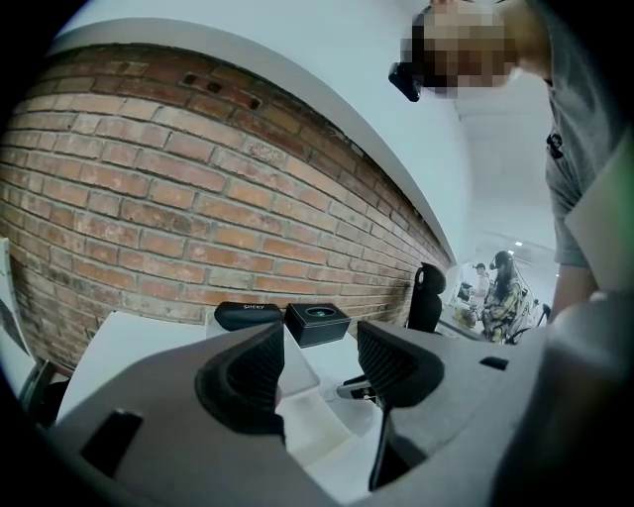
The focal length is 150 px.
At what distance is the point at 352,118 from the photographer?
313mm

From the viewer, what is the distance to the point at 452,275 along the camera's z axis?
2018mm

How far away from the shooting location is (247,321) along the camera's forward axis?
0.286m

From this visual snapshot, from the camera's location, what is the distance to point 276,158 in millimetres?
352

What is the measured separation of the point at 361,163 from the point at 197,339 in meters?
0.760

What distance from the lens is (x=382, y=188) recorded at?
606mm

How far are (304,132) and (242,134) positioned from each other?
0.176 metres

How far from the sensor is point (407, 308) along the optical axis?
121.6cm

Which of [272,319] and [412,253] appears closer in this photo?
[272,319]

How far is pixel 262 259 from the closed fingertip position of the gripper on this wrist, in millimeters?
340

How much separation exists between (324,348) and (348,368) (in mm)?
103

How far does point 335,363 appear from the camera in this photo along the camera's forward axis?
1.260 ft

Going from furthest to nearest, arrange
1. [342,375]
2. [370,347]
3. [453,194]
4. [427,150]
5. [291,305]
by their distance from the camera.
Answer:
[453,194], [427,150], [291,305], [342,375], [370,347]

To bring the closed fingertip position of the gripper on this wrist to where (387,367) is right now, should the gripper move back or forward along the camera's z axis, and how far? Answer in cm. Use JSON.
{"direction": "back", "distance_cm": 4.9}

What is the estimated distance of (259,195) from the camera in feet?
1.167

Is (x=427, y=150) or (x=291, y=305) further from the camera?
(x=427, y=150)

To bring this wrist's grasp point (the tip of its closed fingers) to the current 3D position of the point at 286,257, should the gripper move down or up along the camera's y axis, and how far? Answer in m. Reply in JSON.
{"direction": "up", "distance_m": 0.032}

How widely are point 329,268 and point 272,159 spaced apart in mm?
401

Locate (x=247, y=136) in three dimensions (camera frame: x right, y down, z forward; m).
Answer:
(-0.179, -0.285, 0.294)

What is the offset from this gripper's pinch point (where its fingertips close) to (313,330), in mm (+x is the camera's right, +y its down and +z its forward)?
(-26, 182, 302)

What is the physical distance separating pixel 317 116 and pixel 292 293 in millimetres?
580

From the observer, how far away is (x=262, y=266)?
1.339ft

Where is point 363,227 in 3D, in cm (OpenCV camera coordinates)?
(17.8, -9.8, 59.6)

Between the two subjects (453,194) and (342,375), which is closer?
(342,375)

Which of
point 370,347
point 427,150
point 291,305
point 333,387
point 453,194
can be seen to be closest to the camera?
point 370,347

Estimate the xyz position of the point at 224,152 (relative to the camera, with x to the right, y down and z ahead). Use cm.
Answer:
(-22.5, -23.3, 28.0)

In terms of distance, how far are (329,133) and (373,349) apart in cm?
54.5
